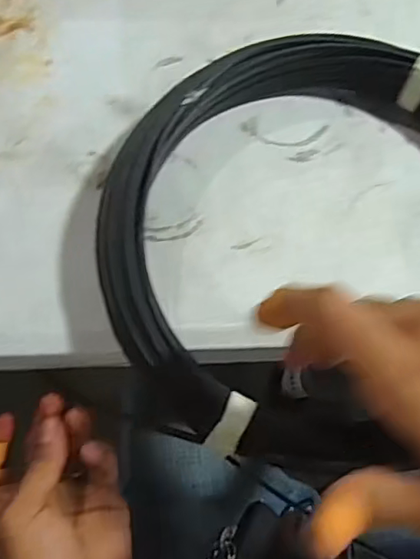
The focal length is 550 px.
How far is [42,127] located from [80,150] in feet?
0.105

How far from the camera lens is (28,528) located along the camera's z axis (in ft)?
1.000

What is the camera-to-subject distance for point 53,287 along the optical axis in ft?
1.118

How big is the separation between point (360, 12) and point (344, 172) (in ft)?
0.464

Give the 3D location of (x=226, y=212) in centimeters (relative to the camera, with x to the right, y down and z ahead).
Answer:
(1.2, -4.4, 36.0)

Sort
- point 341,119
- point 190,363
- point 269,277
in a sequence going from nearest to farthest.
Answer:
point 190,363
point 269,277
point 341,119

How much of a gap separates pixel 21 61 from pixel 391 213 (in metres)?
0.280

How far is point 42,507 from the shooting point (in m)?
0.316

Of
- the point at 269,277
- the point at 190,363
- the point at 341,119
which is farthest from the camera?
the point at 341,119

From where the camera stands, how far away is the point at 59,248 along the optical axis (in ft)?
1.150

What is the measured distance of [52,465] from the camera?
1.089ft

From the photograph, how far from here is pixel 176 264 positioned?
13.62 inches

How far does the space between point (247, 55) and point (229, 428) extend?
22.8cm

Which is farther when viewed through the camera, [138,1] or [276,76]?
[138,1]

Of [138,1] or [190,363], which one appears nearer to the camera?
[190,363]

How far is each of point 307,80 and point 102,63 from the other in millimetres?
146

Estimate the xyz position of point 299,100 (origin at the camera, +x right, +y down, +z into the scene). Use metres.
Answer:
(0.064, -0.127, 0.384)

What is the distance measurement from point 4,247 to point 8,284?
0.025 meters

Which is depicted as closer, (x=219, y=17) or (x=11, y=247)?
(x=11, y=247)

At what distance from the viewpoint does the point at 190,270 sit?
0.343m

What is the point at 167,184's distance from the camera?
367 mm

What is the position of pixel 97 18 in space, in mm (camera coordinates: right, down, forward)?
(-81, -191, 404)

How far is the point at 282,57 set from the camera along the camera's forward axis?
13.82 inches
